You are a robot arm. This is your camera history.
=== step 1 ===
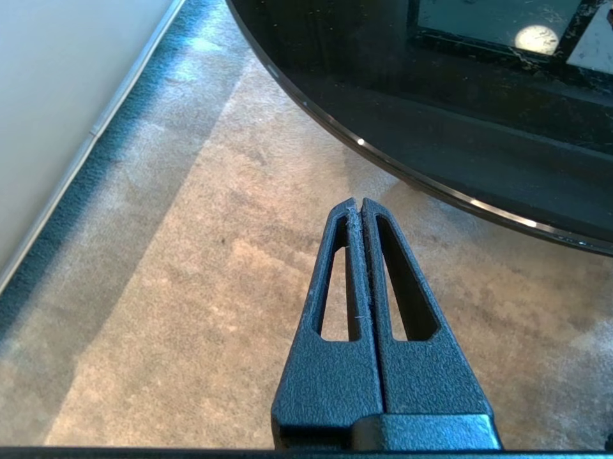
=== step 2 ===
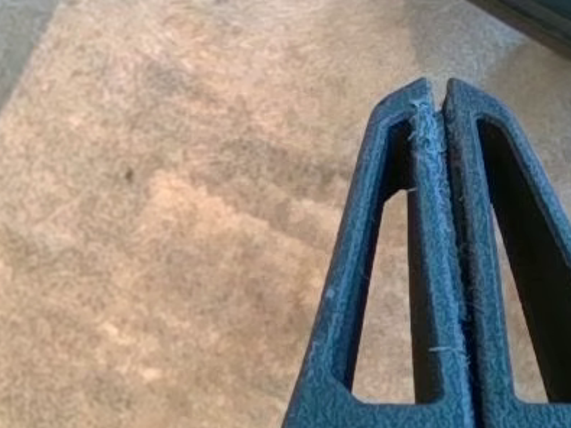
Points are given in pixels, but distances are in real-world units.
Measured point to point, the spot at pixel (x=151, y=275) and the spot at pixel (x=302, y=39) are 234 mm apart.
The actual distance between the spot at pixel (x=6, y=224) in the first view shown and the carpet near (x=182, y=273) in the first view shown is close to 286 mm.
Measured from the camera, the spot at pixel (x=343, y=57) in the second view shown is 771 mm away.
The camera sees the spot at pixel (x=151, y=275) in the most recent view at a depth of 755 mm.
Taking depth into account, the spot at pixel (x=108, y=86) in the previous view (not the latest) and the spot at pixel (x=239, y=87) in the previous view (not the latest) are 276 mm apart.
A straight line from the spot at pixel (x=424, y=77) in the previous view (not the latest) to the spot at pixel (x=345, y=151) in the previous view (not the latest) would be 483 mm long.
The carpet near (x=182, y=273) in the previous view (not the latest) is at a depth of 770 mm.
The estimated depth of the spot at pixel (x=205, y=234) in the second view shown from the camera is 754 mm.
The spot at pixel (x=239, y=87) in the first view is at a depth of 898 mm.
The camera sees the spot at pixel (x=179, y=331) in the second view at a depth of 736 mm.
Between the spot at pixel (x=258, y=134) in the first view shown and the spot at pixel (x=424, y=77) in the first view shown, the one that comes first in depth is the spot at pixel (x=424, y=77) in the first view shown.
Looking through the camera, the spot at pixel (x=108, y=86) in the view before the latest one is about 717 mm away.
